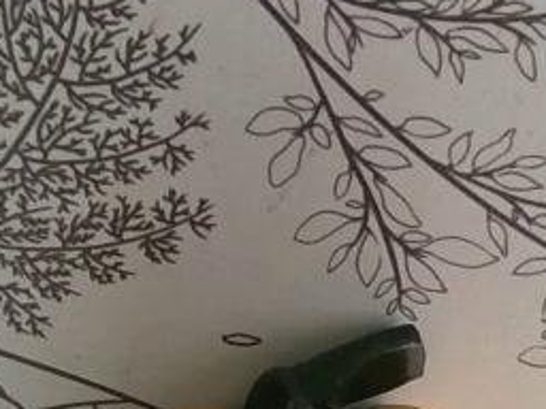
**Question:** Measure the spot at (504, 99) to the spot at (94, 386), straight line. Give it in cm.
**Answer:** about 5.3 centimetres

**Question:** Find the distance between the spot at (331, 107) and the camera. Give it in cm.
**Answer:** about 7.9 centimetres

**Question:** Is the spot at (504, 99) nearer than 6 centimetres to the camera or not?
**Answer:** nope

